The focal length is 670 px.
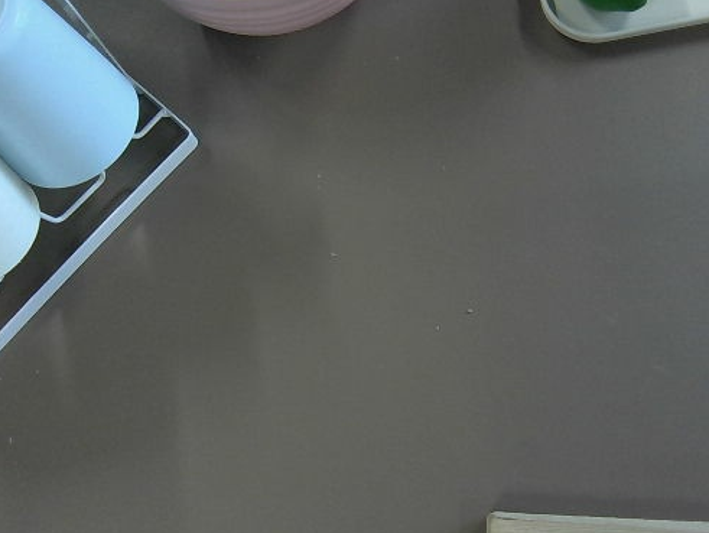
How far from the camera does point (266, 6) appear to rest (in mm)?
369

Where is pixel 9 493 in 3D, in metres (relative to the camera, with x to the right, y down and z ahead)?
(-0.207, 0.136, 0.401)

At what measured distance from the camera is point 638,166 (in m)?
0.419

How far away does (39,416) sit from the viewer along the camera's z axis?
16.17 inches

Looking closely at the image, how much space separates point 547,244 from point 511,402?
0.325 ft

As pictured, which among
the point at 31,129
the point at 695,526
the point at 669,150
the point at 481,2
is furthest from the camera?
the point at 481,2

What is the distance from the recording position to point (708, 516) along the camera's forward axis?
368 millimetres

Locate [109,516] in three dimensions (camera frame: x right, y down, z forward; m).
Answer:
(-0.145, 0.148, 0.393)

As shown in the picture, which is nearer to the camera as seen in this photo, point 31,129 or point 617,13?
point 31,129

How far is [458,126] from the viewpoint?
434 mm

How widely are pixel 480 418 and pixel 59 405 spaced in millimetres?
255

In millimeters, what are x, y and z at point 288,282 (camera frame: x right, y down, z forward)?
(-41, 10, 419)

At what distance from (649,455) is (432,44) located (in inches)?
11.40

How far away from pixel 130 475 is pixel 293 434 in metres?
0.101

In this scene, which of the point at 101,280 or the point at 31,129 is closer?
the point at 31,129

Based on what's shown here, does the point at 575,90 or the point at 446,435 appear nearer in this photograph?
the point at 446,435

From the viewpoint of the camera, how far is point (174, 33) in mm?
466

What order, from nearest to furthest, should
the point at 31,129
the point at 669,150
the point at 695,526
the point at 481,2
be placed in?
the point at 31,129 → the point at 695,526 → the point at 669,150 → the point at 481,2

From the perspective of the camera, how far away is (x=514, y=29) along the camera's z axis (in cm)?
44.7

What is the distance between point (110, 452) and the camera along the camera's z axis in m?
0.402

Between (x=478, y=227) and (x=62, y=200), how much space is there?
0.872ft

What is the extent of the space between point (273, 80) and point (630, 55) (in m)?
0.233

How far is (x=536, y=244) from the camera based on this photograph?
1.353 ft
